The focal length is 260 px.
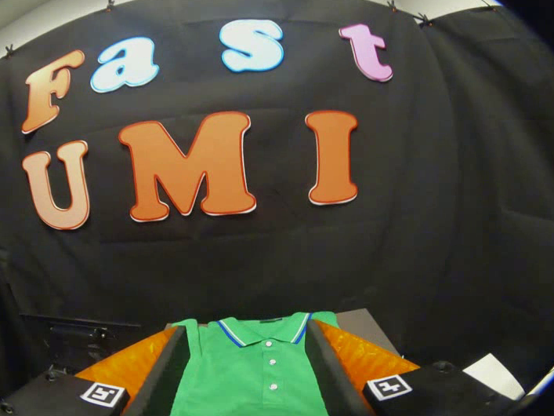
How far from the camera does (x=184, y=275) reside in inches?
31.78

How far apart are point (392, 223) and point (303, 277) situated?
0.43 m

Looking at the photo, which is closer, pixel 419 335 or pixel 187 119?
pixel 187 119

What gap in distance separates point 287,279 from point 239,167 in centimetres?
47.0

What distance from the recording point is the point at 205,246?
803 mm

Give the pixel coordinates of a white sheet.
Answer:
(492,374)

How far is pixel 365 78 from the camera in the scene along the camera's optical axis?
83.8 centimetres

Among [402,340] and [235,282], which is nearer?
[235,282]

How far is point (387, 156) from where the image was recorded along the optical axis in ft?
2.97

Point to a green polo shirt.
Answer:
(250,395)

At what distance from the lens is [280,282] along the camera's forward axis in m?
0.88

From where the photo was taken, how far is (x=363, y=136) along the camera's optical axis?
86.9 cm

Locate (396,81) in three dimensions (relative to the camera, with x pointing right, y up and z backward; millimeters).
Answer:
(515, 609, -871)

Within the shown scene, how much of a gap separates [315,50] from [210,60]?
386mm

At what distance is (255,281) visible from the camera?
2.815 ft

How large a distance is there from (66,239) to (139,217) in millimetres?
336

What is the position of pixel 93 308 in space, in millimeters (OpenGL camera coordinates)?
(-734, -464, -770)

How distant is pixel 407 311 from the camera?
109.6 cm

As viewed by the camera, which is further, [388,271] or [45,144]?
[388,271]
